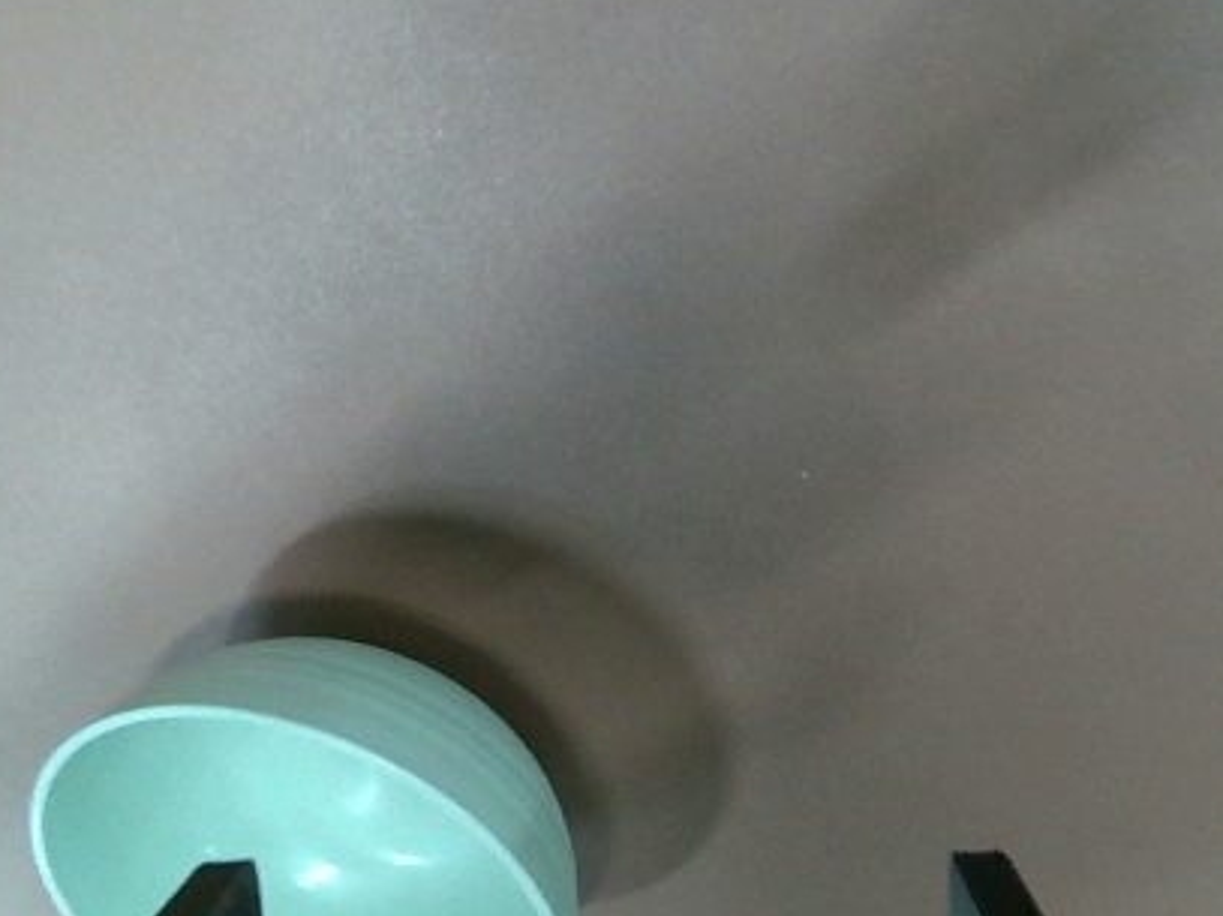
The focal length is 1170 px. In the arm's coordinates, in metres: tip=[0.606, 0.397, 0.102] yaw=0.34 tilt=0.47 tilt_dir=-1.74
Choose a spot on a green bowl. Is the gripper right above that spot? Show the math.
Green bowl: pixel (398, 824)
Going straight down, the gripper lands at: (747, 487)
Gap right in the image ≈ -0.095 m
Gap up in the image ≈ -0.116 m
Image right, in the arm's axes = (cos(yaw), sin(yaw)) = (cos(0.34), sin(0.34)) = (0.943, 0.333)
Image up, in the arm's axes = (-sin(yaw), cos(yaw)) = (-0.333, 0.943)
Move = gap right × image right + gap up × image up = -0.095 × (0.943, 0.333) + (-0.116) × (-0.333, 0.943) = (-0.051, -0.141) m
Goal = tip + move = (0.606, 0.397) + (-0.051, -0.141) = (0.555, 0.256) m
Distance to move = √((-0.051)² + (-0.141)²) = 0.150 m
Lined up (within 0.02 m)? 0.150 ≥ 0.02, so no
